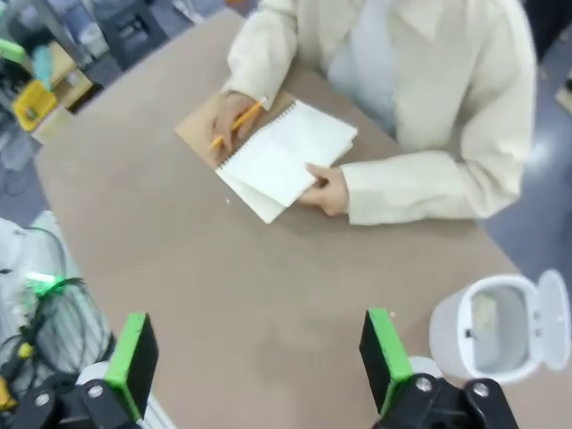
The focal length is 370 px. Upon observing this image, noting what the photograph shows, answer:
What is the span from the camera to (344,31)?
589mm

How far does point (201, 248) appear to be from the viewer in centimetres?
60.3

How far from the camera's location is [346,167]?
0.547m

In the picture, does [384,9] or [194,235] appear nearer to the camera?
[384,9]

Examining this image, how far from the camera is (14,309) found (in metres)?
0.690

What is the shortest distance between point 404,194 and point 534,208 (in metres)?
1.340

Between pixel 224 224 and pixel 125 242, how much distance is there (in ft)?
0.624

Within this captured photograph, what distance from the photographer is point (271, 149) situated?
0.652 metres

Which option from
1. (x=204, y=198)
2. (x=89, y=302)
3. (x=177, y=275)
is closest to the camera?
(x=177, y=275)

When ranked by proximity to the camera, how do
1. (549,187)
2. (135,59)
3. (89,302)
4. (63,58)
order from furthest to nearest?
(135,59) > (63,58) > (549,187) > (89,302)

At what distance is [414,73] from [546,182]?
142.6 cm

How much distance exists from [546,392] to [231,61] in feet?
2.707

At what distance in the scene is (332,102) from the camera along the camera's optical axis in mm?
676

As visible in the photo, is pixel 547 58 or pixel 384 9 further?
pixel 547 58

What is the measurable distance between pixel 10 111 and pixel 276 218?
2271mm

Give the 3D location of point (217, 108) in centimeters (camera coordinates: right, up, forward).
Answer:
(-13.5, 21.1, 70.0)

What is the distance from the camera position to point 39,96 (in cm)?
174.1

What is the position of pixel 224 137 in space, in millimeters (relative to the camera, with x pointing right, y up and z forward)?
(-106, 134, 624)

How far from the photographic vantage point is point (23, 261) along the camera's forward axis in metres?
0.653

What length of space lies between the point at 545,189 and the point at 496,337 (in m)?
1.382

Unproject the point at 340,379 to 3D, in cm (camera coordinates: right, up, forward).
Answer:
(8.1, -24.6, 50.8)

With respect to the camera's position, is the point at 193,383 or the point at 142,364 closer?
the point at 142,364

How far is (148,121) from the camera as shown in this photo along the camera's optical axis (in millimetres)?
711
